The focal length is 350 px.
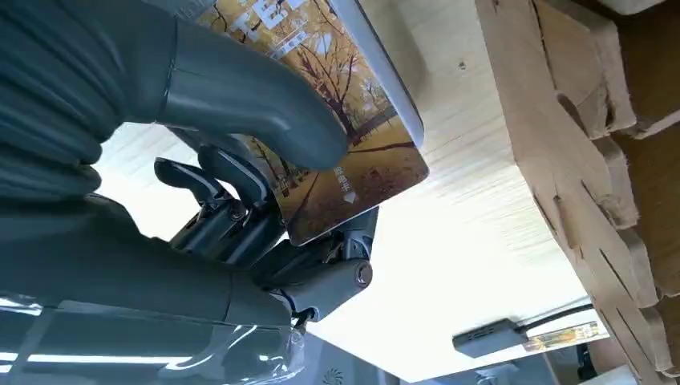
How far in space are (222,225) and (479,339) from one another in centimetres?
42.1

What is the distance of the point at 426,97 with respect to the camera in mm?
184

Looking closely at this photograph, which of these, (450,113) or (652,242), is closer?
(652,242)

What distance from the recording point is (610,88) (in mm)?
74

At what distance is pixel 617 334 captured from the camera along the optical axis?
0.477ft

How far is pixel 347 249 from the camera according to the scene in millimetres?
129

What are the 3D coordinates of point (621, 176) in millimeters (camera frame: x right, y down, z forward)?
(69, -4, 84)

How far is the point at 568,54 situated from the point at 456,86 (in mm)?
100

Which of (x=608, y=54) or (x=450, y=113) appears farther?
(x=450, y=113)

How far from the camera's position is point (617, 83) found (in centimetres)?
7.4

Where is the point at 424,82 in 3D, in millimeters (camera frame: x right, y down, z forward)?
(43, -58, 176)

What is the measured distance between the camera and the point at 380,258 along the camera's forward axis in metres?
0.308

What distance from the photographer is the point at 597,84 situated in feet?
0.250

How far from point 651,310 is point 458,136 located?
12.4cm

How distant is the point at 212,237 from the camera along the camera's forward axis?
0.144 metres

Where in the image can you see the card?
(377, 172)

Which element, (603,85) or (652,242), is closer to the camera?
(603,85)
